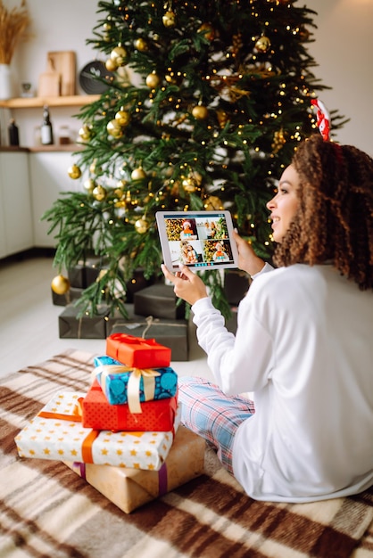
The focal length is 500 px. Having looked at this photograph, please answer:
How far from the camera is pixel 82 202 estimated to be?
83.6 inches

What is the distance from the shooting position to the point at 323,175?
93 centimetres

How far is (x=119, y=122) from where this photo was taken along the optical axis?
6.53 feet

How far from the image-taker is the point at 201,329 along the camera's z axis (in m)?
1.14

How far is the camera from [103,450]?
1.08 meters

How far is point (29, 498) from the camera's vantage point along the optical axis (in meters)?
1.17

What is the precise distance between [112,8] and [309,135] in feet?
3.11

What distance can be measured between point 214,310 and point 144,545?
52cm

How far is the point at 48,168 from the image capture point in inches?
152

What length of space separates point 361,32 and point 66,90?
2245 millimetres

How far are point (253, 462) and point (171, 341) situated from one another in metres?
1.04

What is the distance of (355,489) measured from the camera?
1.12 m

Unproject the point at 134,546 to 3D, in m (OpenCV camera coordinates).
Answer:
(-0.11, 0.55, 1.01)

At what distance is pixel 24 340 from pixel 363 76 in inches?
114

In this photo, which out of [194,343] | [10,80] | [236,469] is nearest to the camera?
[236,469]

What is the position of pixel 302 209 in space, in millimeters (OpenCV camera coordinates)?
(223, -135, 962)

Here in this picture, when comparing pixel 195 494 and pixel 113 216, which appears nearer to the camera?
pixel 195 494

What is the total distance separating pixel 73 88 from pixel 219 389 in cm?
330

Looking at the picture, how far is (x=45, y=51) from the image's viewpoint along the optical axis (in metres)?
4.04

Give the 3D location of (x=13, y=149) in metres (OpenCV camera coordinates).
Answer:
(-1.27, -0.95, 3.67)

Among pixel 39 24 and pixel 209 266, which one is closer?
pixel 209 266

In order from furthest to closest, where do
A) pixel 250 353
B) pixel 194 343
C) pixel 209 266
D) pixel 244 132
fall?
pixel 194 343 > pixel 244 132 > pixel 209 266 > pixel 250 353

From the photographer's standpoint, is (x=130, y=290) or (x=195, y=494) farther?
(x=130, y=290)
